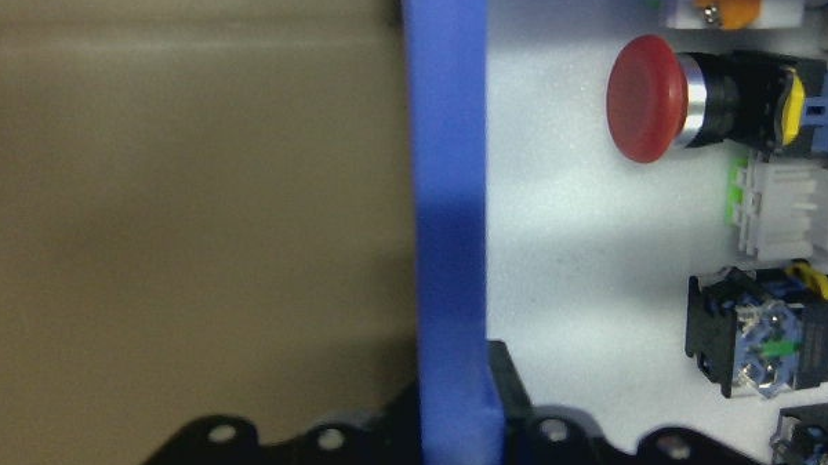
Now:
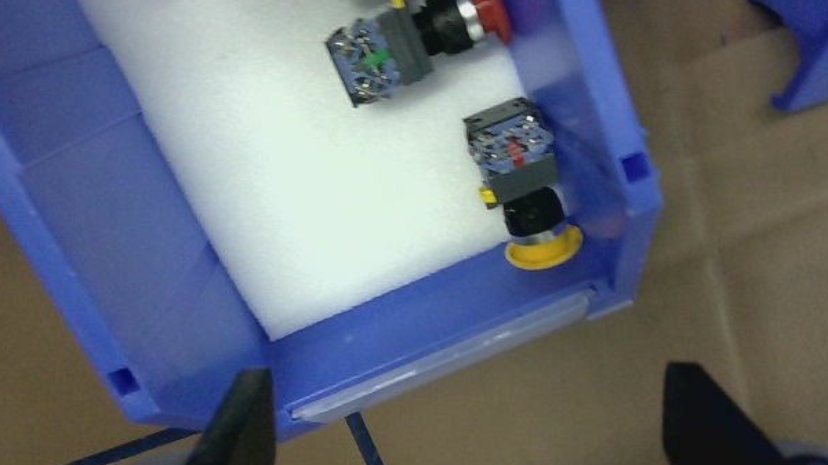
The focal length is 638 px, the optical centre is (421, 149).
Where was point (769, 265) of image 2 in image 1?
out of view
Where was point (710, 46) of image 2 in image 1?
out of view
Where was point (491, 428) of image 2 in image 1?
out of view
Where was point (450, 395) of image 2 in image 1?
out of view
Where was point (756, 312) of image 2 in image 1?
out of view
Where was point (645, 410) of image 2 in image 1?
out of view
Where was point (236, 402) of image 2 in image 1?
on the gripper
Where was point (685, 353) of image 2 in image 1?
out of view
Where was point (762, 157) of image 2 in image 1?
out of view
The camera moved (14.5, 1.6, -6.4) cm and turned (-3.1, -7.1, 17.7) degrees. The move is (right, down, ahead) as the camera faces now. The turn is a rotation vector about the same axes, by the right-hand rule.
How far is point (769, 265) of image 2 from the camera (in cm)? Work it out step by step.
Same point in image 1: out of view, so can't triangulate
Depth: about 38.1 cm
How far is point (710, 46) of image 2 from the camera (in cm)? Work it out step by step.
Same point in image 1: out of view, so can't triangulate
Depth: about 34.6 cm
